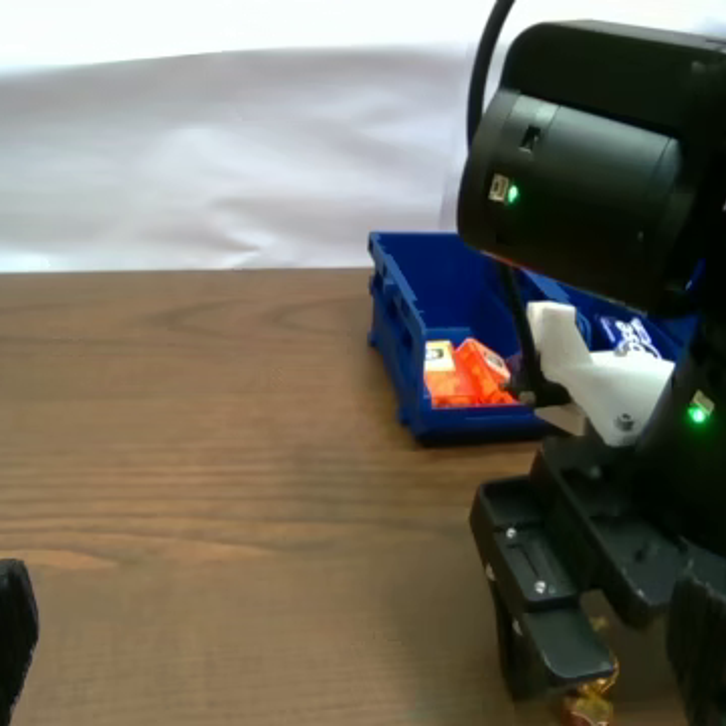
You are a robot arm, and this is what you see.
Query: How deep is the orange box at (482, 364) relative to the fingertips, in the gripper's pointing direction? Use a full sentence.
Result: Looking down the gripper's axis, the fingertips are behind the orange box at (482, 364) by 31.0 centimeters.
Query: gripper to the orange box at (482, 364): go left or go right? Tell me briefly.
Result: The orange box at (482, 364) lies to the gripper's right.
